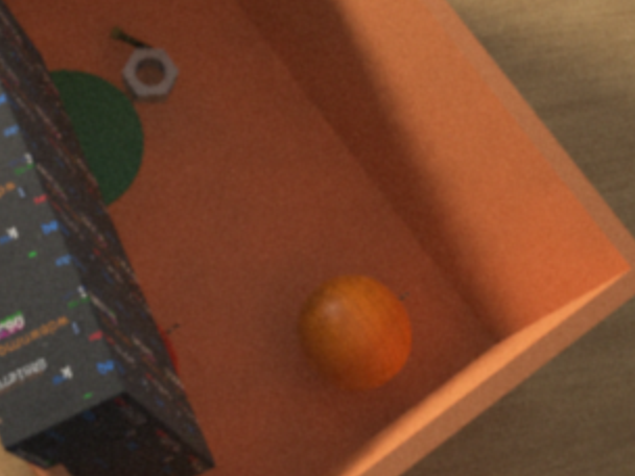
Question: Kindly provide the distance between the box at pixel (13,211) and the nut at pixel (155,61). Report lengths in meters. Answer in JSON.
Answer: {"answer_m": 0.31}

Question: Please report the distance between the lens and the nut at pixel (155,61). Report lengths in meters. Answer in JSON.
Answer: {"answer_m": 0.84}

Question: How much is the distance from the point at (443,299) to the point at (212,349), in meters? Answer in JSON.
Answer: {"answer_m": 0.16}

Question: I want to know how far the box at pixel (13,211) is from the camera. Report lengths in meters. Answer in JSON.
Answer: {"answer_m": 0.55}

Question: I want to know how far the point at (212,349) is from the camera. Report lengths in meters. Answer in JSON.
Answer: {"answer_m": 0.80}

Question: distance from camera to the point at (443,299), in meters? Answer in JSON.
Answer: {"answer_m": 0.84}

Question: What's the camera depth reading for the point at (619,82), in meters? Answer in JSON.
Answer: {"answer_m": 0.91}

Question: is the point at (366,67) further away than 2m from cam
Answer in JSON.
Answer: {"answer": false}

